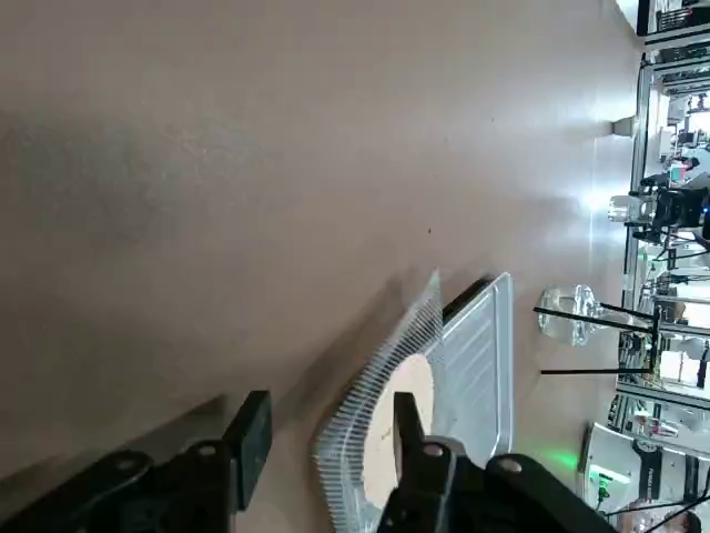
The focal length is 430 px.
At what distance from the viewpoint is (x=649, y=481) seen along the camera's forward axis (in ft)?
3.041

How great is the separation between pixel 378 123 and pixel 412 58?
0.174ft

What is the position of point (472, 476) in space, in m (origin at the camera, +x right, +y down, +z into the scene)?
(0.028, 0.049, 0.103)

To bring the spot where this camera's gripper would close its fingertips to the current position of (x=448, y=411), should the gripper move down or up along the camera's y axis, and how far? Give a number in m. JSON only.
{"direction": "down", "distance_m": 0.049}

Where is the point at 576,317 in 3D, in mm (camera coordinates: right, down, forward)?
(254, 51, 496)

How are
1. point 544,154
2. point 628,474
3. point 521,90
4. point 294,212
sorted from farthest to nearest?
point 628,474 → point 544,154 → point 521,90 → point 294,212

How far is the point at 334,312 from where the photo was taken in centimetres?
20.3

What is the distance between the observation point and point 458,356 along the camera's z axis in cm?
32.9

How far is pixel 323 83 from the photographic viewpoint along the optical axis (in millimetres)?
183

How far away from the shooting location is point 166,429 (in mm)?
138

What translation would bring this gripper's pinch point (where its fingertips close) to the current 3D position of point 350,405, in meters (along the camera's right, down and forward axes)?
(0.005, 0.013, 0.050)

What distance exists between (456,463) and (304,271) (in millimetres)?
105

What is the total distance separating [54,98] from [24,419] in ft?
0.262

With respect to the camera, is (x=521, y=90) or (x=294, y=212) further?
(x=521, y=90)

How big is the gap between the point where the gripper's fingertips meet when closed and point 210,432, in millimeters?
44

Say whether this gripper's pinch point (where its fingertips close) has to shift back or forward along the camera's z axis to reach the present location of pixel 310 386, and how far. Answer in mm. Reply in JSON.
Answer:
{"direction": "forward", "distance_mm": 37}

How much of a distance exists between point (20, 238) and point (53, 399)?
0.138 ft

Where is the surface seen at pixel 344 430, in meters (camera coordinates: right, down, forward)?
(-0.006, 0.073, 0.200)

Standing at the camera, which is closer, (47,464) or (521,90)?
(47,464)

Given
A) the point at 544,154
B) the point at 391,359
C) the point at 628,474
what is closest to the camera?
the point at 391,359

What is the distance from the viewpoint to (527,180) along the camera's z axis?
0.448 metres

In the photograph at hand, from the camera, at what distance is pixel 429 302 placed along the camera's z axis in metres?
0.256

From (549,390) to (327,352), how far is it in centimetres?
54.1

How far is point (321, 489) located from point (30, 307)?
0.152m

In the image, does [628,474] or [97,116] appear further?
[628,474]

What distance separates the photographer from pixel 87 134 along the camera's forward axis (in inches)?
4.40

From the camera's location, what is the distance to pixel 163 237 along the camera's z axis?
131 millimetres
